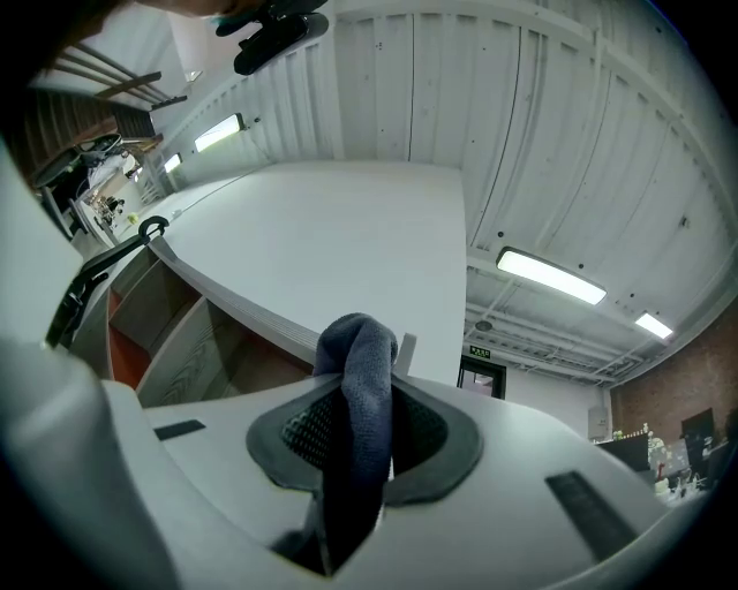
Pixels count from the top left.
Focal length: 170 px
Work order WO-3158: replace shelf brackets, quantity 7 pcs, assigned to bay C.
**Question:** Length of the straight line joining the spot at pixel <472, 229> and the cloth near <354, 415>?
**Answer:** 1808 mm

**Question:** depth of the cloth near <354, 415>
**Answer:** 71 mm

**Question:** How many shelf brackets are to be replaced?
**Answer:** The work order calls for 7 pcs.

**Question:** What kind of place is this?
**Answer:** An indoor office or workshop

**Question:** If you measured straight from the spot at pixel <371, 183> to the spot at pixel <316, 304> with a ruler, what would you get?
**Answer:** 747 mm

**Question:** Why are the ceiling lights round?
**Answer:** The ceiling lights aren't round; they are long and rectangular.

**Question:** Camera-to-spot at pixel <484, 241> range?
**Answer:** 1478 mm

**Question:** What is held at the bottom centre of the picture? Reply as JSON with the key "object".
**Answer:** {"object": "dark blue-grey cloth"}

